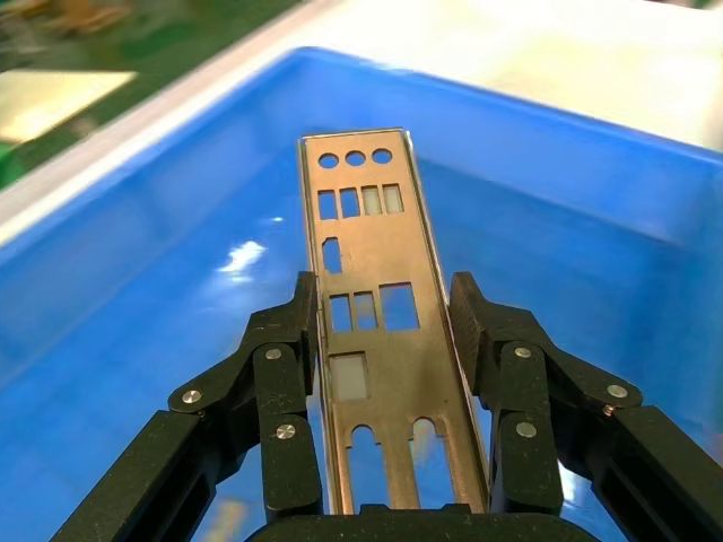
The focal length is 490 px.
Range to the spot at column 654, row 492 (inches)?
3.5 in.
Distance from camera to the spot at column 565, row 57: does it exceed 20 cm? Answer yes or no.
Yes.
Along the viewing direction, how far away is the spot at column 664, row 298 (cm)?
28.4 cm.
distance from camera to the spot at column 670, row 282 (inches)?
11.3 in.
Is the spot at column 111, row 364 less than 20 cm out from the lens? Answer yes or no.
No.
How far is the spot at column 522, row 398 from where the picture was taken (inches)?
4.1 in.
